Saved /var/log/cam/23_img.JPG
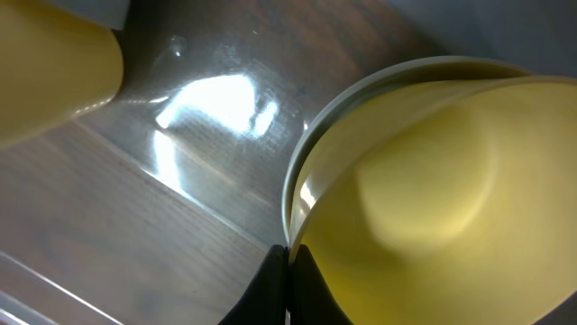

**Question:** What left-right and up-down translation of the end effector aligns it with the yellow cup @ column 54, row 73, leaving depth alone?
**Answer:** 9.2 cm to the left / 5.5 cm up

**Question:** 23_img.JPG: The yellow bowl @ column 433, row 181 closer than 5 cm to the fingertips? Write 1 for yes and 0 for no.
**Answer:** 0

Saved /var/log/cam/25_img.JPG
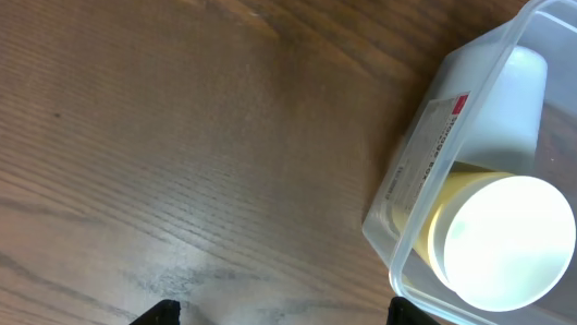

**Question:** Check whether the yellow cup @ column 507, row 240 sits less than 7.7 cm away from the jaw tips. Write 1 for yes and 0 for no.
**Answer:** 0

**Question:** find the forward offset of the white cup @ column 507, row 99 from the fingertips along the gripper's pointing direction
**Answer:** 14.8 cm

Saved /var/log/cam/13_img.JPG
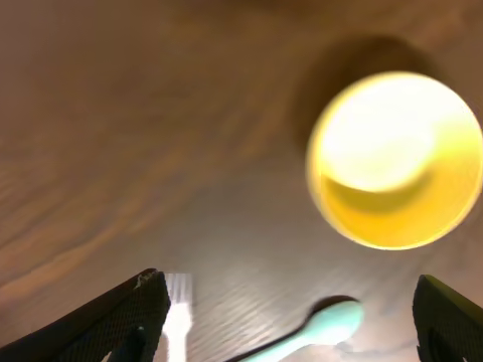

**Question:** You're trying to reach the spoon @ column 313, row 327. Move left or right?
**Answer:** right

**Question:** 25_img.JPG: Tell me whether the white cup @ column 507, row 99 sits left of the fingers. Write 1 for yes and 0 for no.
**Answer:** 0

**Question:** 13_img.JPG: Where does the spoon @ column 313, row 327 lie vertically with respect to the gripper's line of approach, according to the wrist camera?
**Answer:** 16.0 cm down

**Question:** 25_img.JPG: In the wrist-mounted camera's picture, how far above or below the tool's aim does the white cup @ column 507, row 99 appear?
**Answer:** 2.9 cm up

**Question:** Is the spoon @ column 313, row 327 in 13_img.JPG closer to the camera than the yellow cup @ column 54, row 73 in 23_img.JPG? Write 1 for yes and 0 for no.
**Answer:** 0

